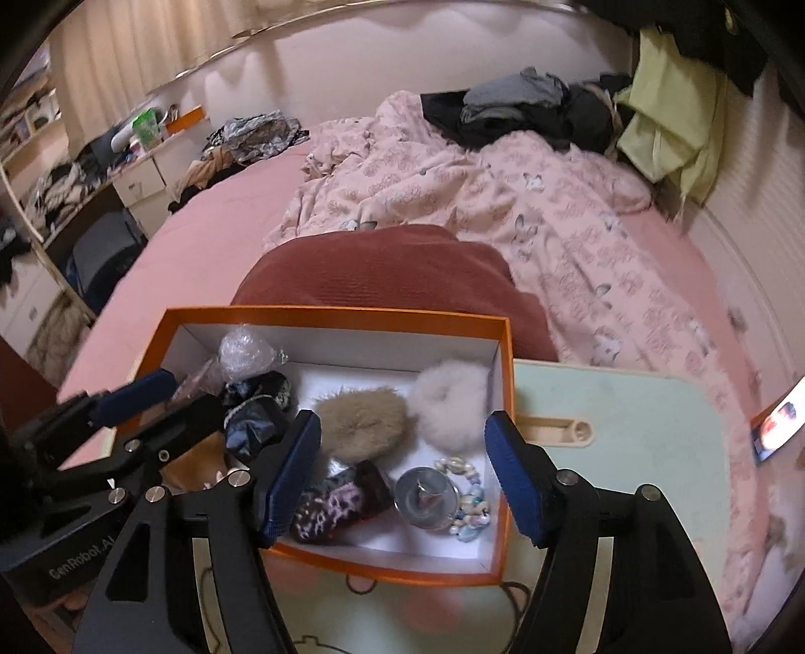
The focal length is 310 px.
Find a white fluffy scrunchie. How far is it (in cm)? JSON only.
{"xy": [448, 396], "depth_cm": 17.3}
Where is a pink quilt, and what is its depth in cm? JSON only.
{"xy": [549, 210], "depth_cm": 49.9}
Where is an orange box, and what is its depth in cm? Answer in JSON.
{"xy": [333, 348], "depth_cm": 19.4}
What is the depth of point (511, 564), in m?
0.137
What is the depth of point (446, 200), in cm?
46.4
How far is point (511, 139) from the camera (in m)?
0.652
